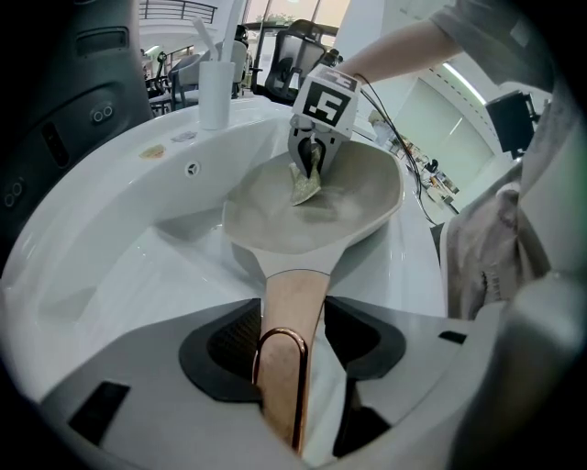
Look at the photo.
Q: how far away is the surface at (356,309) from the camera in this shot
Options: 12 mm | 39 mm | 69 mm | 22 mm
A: 69 mm
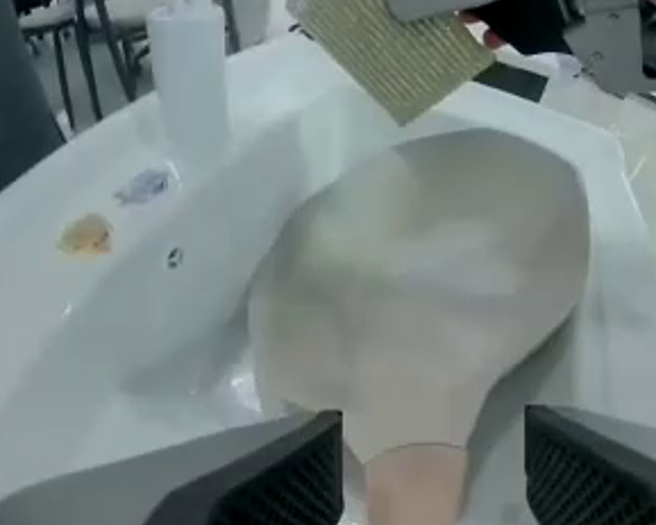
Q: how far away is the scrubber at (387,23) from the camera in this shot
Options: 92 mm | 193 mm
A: 193 mm
